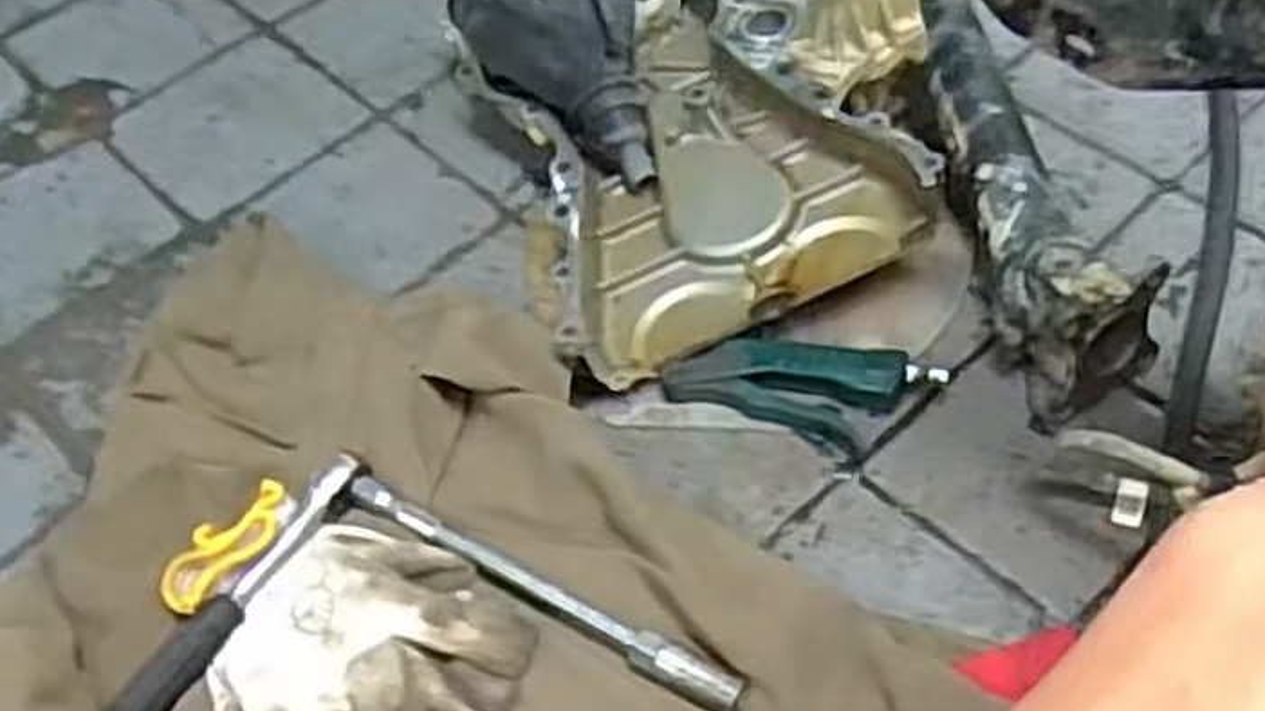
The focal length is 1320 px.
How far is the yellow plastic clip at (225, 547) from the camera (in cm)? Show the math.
Endpoints: (159, 599), (286, 489)
Real size ≈ 9.1 cm
Size in the image = √((286 − 159)² + (599 − 489)²) = 168 px
Depth = focal length × real size ÷ size in the image = 1320 × 9.1 ÷ 168 = 71.5 cm
